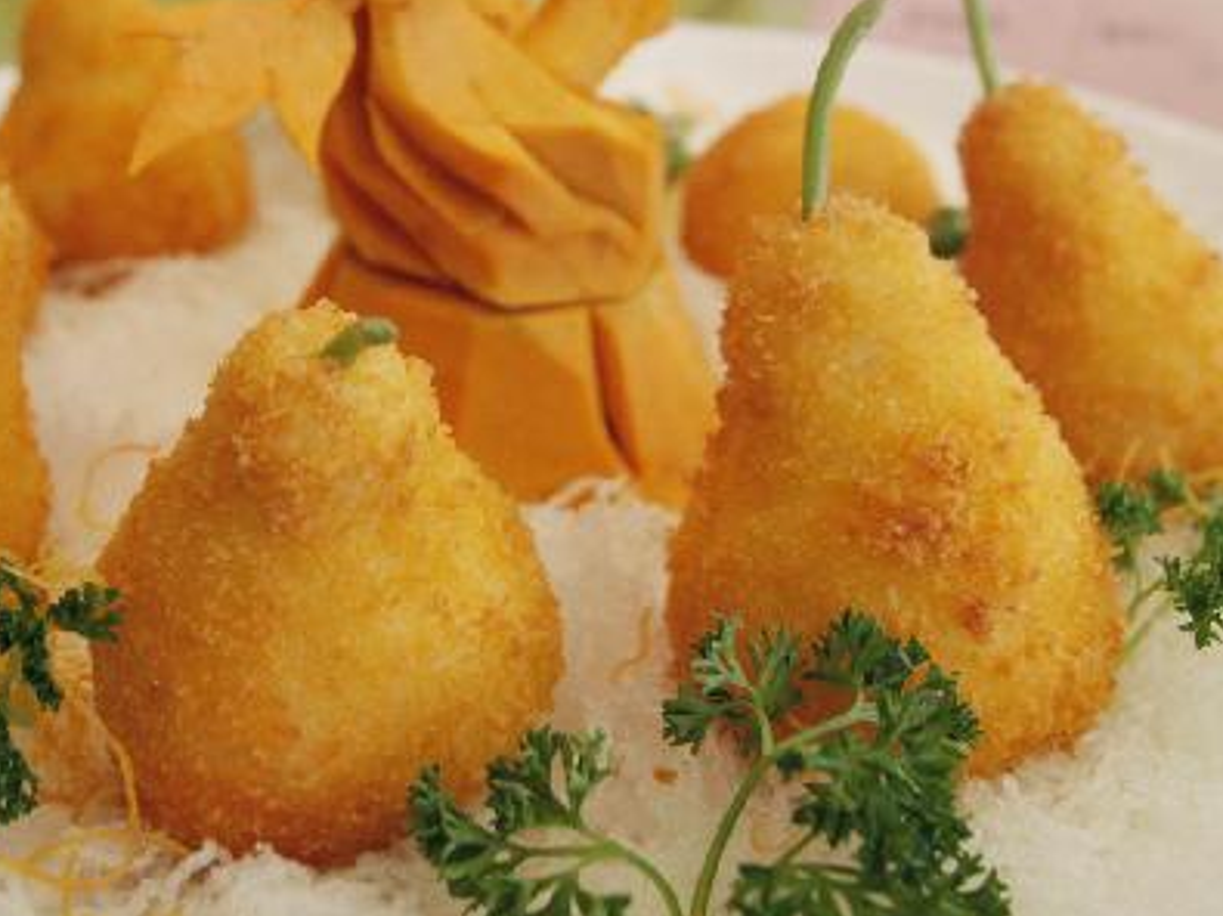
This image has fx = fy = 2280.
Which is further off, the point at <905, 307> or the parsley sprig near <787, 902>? The point at <905, 307>
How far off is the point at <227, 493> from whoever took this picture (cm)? Approximately 28.1 cm
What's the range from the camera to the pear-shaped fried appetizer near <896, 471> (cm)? Approximately 29.0 cm
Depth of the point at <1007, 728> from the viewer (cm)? Approximately 28.7 cm
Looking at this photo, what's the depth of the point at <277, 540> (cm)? Approximately 27.8 cm
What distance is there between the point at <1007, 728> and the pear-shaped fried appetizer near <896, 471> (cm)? Approximately 3.5 cm
